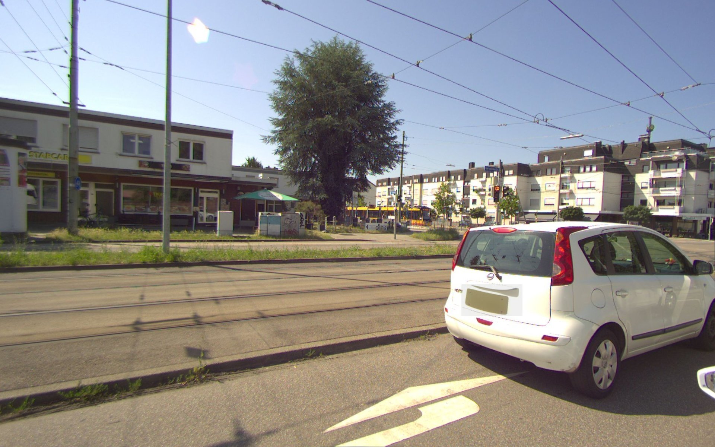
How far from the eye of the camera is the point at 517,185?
72.4m

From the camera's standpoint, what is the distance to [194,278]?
7.91 meters

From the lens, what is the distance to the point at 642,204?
5748cm

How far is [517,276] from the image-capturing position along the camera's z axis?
3.41m

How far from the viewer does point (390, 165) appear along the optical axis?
4143 centimetres

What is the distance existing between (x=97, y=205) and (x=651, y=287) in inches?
1184

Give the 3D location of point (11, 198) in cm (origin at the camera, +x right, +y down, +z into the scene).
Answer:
(-1494, -113, 1572)

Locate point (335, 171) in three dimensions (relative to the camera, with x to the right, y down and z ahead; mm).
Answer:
(-2526, -5387, 37703)

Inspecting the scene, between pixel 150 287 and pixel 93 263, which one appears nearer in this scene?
pixel 150 287

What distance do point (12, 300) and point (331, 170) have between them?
32.6 metres

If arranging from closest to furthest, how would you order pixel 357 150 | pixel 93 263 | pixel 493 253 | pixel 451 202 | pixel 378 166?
pixel 493 253
pixel 93 263
pixel 357 150
pixel 378 166
pixel 451 202

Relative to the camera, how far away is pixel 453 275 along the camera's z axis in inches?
162

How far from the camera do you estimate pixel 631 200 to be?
62834mm

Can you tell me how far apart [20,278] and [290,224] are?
16145 millimetres

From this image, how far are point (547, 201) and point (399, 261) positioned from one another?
66745 millimetres

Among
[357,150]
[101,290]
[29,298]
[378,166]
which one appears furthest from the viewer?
[378,166]

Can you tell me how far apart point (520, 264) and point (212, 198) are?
32585mm

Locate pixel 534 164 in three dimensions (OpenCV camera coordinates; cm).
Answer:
(3409, -1158, 7184)

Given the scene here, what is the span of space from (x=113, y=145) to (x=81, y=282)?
1984cm

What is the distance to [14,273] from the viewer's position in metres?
7.62

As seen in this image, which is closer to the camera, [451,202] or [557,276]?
[557,276]

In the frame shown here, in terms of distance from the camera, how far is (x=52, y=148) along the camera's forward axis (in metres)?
21.6

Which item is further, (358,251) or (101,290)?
(358,251)
